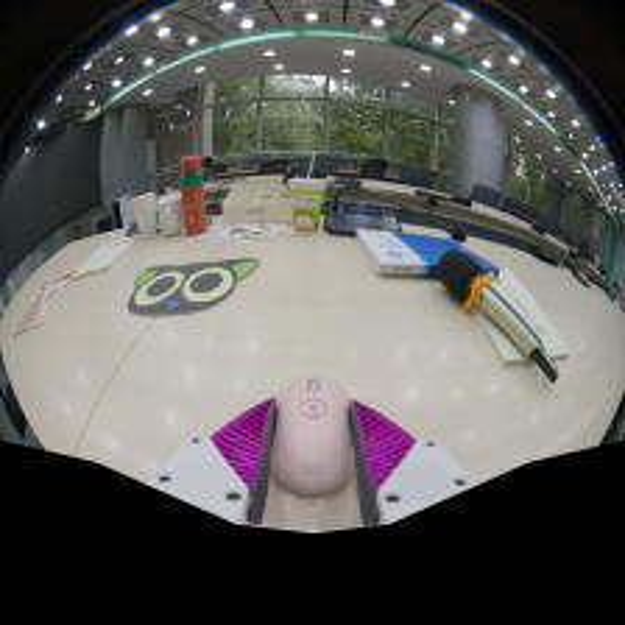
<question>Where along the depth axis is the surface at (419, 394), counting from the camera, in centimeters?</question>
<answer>21.1 centimeters</answer>
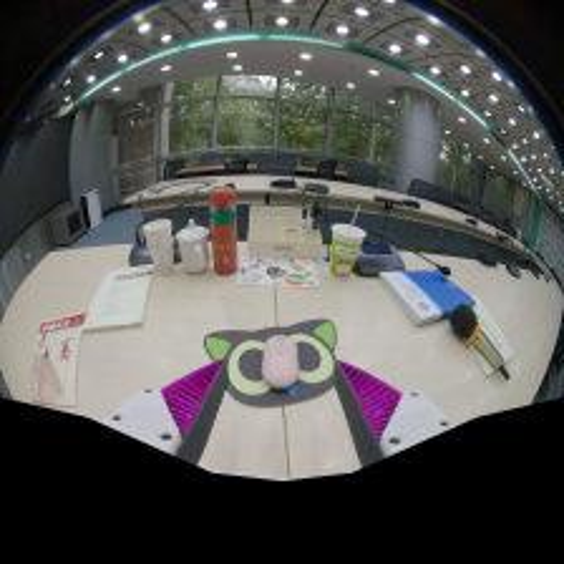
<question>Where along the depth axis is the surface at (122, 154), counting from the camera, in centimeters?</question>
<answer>342.7 centimeters</answer>
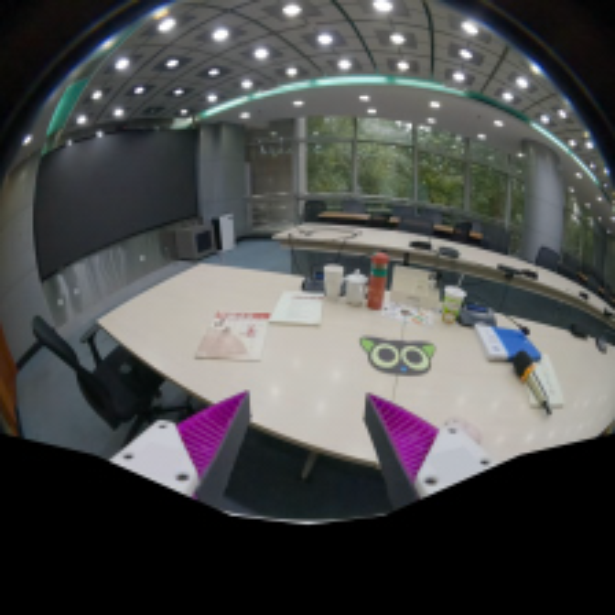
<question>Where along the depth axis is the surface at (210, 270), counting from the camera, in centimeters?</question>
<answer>137.6 centimeters</answer>
